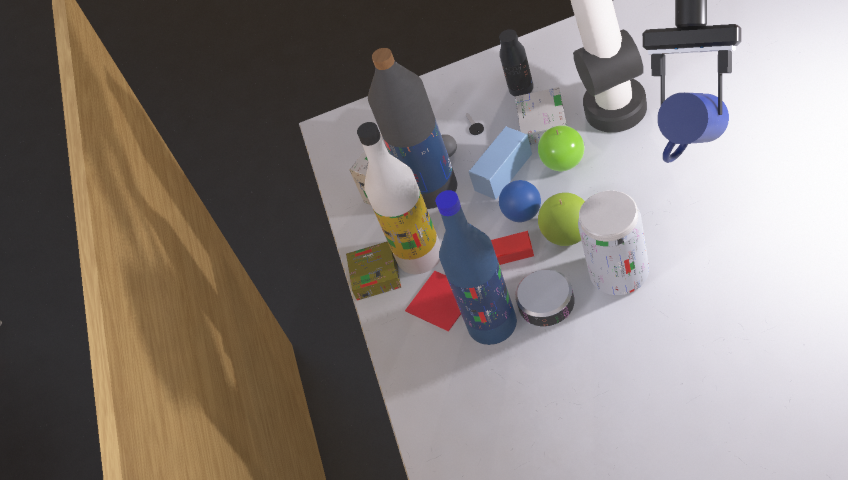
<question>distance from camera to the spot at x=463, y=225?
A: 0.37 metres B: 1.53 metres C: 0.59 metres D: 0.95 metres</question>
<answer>B</answer>
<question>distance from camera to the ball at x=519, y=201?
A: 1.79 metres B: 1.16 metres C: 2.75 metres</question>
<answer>A</answer>
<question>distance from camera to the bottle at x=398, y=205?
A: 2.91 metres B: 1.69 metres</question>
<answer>B</answer>
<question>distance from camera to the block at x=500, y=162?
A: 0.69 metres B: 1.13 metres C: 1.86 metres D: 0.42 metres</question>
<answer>C</answer>
